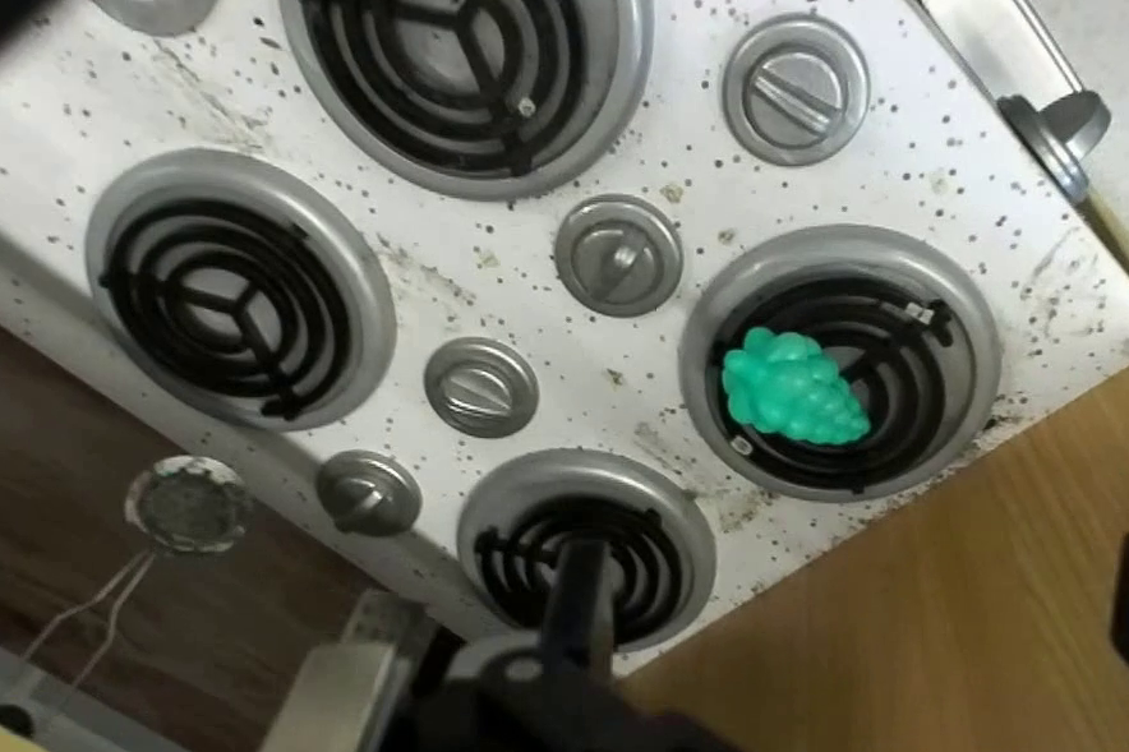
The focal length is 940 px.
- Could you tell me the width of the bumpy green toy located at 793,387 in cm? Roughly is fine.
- about 5 centimetres
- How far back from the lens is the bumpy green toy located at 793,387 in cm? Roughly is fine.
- about 34 centimetres
